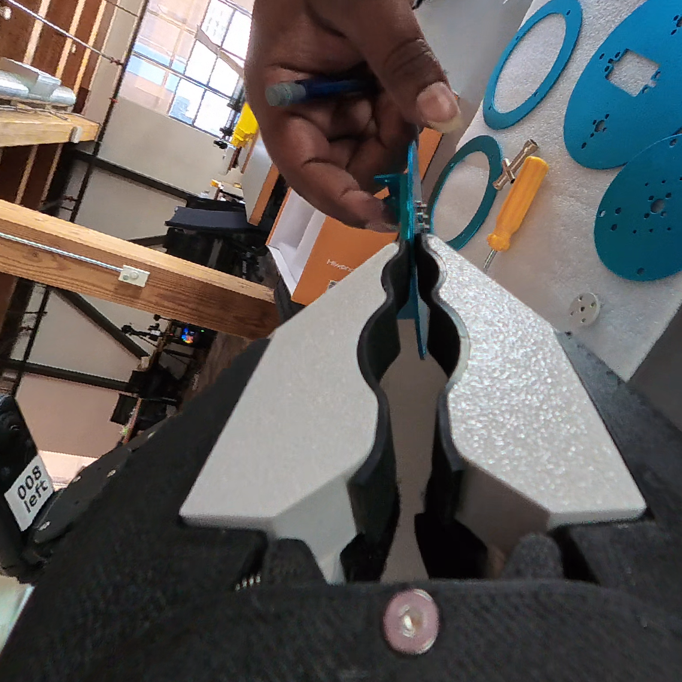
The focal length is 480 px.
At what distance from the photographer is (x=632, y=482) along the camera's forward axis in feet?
0.214

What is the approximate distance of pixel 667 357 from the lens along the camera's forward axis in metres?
0.204

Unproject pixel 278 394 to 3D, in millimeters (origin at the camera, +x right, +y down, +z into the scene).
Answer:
(-10, 8, 87)

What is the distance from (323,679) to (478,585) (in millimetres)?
18

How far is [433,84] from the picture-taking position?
0.513ft

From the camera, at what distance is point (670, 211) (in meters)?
0.212

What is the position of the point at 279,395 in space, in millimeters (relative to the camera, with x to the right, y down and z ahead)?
(-10, 9, 87)

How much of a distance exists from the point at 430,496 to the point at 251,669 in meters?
0.308

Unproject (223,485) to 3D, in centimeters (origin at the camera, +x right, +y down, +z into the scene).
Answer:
(-1.6, 2.0, 7.4)

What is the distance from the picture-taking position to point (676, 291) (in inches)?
8.00

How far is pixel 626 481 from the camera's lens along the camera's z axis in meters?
0.065

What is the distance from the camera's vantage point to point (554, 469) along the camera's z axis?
68mm

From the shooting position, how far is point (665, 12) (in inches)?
9.64

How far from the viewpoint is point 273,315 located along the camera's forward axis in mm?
3018
